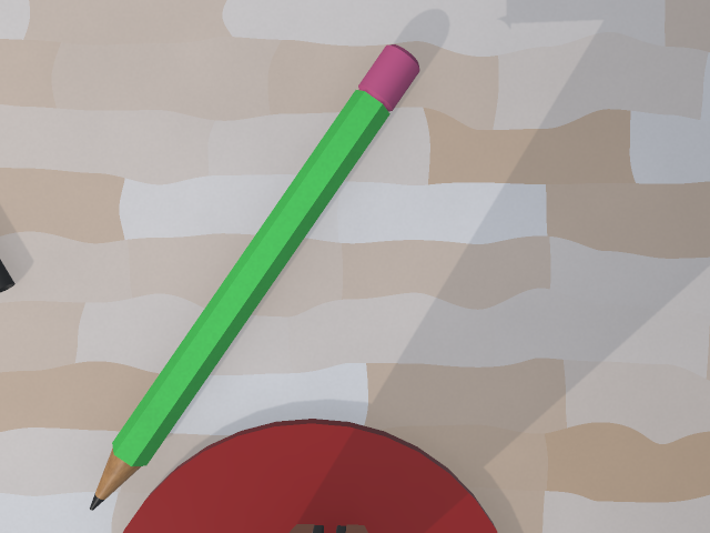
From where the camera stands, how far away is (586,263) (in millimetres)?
147

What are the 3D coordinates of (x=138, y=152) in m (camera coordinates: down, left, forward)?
(-0.027, 0.051, 0.146)

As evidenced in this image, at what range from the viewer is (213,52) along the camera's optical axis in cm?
14.5

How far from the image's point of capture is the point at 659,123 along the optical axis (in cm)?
14.6

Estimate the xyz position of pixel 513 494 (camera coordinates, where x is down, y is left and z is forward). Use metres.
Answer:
(0.056, -0.039, 0.150)

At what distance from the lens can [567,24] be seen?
0.145m

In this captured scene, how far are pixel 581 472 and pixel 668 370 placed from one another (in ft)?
0.107

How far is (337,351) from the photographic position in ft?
0.485

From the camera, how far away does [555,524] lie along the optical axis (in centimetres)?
15.0

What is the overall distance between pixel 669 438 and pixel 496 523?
0.154 ft

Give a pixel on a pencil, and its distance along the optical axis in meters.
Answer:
(259, 267), 0.138 meters

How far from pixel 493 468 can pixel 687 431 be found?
48 mm

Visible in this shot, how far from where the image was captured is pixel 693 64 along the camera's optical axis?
14.5 centimetres

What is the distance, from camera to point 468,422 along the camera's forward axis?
14.9cm
